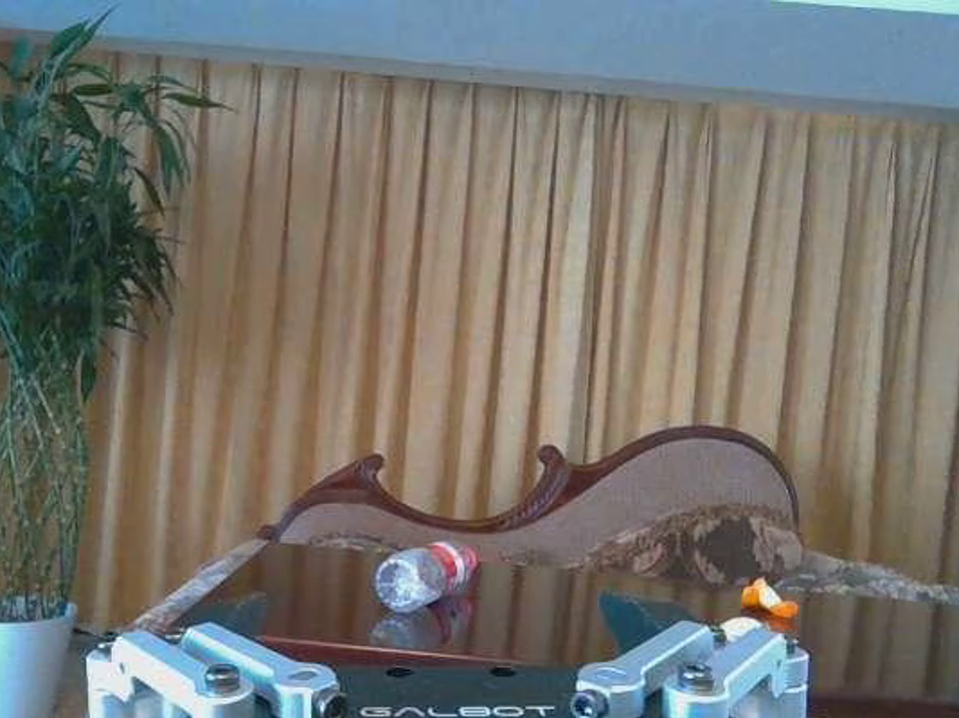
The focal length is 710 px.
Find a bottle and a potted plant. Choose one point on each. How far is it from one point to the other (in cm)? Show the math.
Bottle: pixel (414, 576), depth ≈ 76.6 cm
Potted plant: pixel (42, 229), depth ≈ 199.7 cm
Gap in the image plane ≈ 126.6 cm
Depth gap = 199.7 - 76.6 = 123.1 cm
Straight-line distance = √(gap in the image plane² + depth gap²) = √(126.6² + 123.1²) = 176.6 cm
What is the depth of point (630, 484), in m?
2.248
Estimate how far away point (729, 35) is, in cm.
217.7
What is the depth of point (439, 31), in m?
2.334
